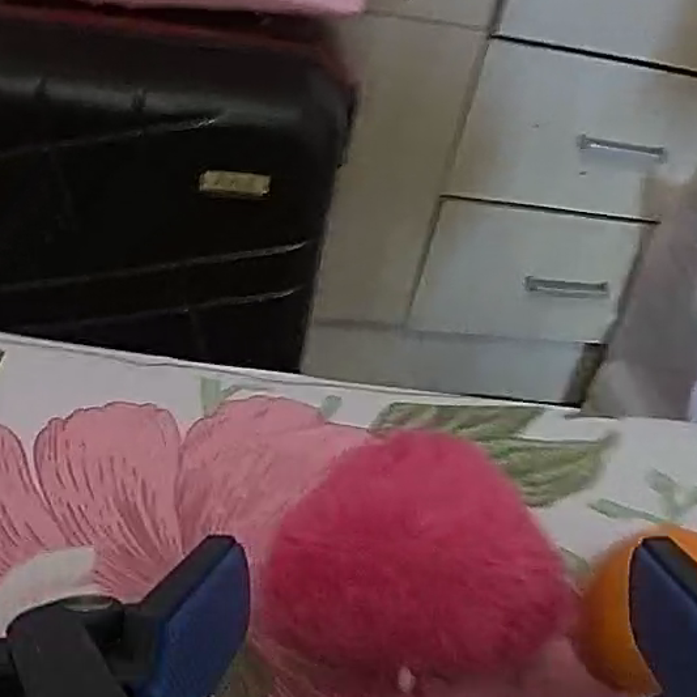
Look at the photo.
If the orange egg-shaped sponge swapped spots with whatever lies at the centre of the frame, would the centre item head left or right? -> right
Starting above the orange egg-shaped sponge, does the gripper need to move right in the image to reach the fluffy pink pompom? -> no
